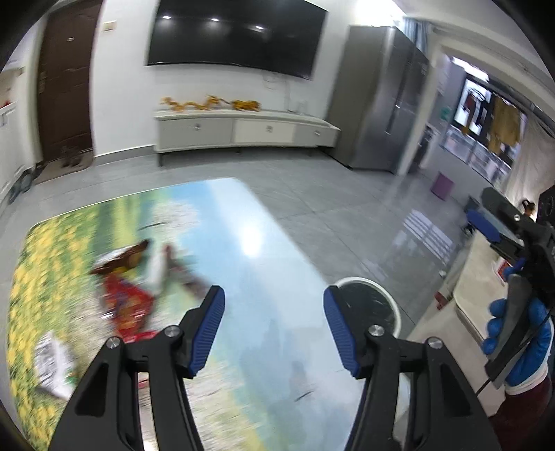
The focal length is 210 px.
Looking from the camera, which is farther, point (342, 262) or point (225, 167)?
point (225, 167)

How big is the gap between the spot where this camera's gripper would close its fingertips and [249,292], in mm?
177

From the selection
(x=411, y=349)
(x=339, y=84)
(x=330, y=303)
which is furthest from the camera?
(x=339, y=84)

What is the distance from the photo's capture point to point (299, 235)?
1.169m

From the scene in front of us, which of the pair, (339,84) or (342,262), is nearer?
(342,262)

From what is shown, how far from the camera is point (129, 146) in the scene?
145.8 cm

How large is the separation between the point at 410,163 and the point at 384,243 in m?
2.255

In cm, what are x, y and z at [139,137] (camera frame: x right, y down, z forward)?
(-118.4, -84.8, 145.3)

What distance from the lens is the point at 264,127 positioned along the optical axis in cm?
172.5

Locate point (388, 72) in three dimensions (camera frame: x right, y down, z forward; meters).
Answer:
(1.131, -1.606, 1.429)

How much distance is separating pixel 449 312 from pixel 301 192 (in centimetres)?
126.8

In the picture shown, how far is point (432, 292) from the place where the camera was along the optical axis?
103.2 cm

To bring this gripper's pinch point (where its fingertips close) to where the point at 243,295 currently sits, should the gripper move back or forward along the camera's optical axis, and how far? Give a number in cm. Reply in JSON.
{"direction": "forward", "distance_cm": 16.0}

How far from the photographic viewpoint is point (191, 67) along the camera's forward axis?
124.9 centimetres

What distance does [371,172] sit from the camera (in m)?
2.348

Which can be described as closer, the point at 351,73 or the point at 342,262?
the point at 342,262

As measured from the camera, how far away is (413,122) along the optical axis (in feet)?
6.963

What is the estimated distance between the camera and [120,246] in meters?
0.298

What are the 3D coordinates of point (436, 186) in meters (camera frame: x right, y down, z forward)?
(2.510, -0.728, 2.534)

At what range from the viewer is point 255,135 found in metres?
1.739

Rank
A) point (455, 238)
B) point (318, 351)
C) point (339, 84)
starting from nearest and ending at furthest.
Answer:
1. point (318, 351)
2. point (455, 238)
3. point (339, 84)

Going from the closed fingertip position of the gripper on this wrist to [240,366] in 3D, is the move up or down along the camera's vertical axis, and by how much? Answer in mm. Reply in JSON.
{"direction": "down", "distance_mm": 121}

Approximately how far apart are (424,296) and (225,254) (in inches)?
48.12

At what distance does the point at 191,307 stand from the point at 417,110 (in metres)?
3.165

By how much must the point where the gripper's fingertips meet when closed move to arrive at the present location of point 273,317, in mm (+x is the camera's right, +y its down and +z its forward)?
(-1, 78, 144)

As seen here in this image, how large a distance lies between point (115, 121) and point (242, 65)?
1198 millimetres

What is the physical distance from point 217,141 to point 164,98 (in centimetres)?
59.4
